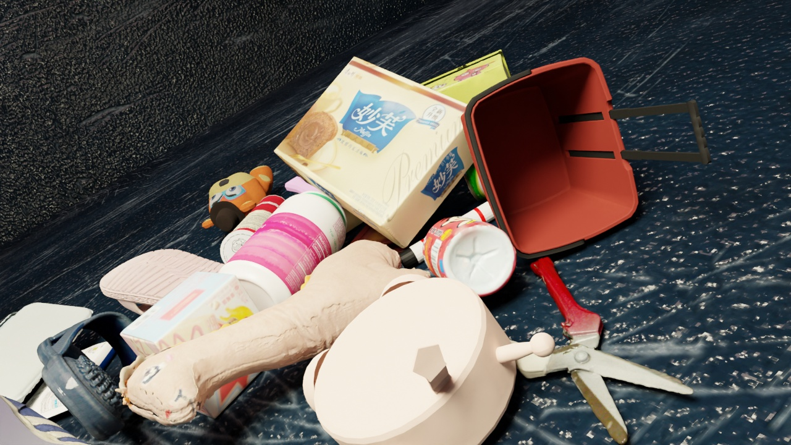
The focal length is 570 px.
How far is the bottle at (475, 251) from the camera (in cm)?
49.7
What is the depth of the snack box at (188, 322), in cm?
53.1
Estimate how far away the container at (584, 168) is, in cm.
46.1
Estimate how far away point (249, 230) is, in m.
0.744
